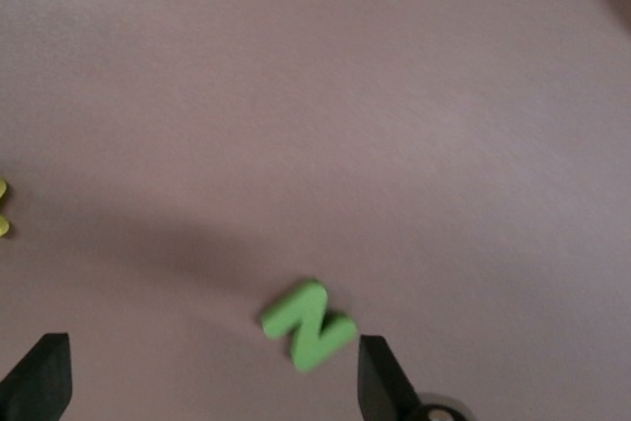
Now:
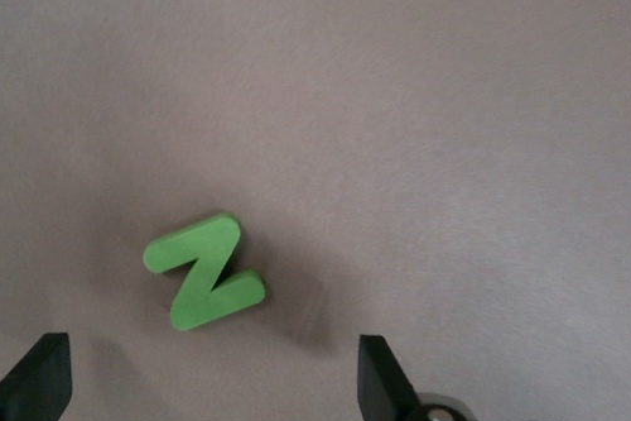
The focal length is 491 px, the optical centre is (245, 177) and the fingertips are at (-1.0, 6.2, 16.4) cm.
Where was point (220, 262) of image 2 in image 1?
[318, 317]
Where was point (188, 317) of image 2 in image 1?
[308, 362]
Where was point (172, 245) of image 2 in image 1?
[281, 316]
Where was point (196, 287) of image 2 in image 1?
[307, 339]
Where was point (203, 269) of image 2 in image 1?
[308, 325]
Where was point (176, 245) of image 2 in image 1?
[284, 315]
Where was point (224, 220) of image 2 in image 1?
[313, 288]
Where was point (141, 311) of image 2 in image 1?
[274, 366]
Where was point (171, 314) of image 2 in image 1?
[295, 363]
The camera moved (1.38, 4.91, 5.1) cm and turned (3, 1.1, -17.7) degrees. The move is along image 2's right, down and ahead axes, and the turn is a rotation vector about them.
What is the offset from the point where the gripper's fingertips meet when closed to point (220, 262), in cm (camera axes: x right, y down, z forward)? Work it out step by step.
In image 1: (318, 317)
Lens distortion: small
Corrected for the turn = (318, 317) rotated by (-3, -1.1, 17.7) degrees = (259, 359)
Shift in y = 359 - 262 = 97 px
Pixels from centre = 359 - 177 = 182 px
Depth = (focal length * move down - pixels from centre * move ahead) / shift = (491 * 4.91 - 182 * 5.1) / 97 = (2410.81 - 928.2) / 97 = 1482.61 / 97 = 15.3 cm
Right of the camera = (x - centre x) * depth / focal length = (220 - 245) * 15.3 / 491 = -0.8 cm
Down from the camera = (y - centre y) * depth / focal length = (262 - 177) * 15.3 / 491 = 2.6 cm
From the fingertips = (right, down, depth) - fingertips = (-0.8, 2.6, 15.3) - (-1.0, 6.2, 16.4) = (0.2, -3.6, -1.1) cm
If I closed now, would that point be between the fingertips? no
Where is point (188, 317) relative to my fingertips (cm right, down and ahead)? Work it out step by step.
In image 1: (308, 362)
Lens distortion: small
Corrected for the turn = (308, 362) rotated by (-3, -1.1, 17.7) degrees = (235, 401)
Shift in y = 401 - 317 = 84 px
Pixels from centre = 401 - 177 = 224 px
Depth = (focal length * move down - pixels from centre * move ahead) / shift = (491 * 4.91 - 224 * 5.1) / 84 = (2410.81 - 1142.4) / 84 = 1268.41 / 84 = 15.1 cm
Right of the camera = (x - centre x) * depth / focal length = (188 - 245) * 15.1 / 491 = -1.8 cm
Down from the camera = (y - centre y) * depth / focal length = (317 - 177) * 15.1 / 491 = 4.3 cm
From the fingertips = (right, down, depth) - fingertips = (-1.8, 4.3, 15.1) - (-1.0, 6.2, 16.4) = (-0.8, -1.9, -1.3) cm
If I closed now, would that point be between the fingertips? no
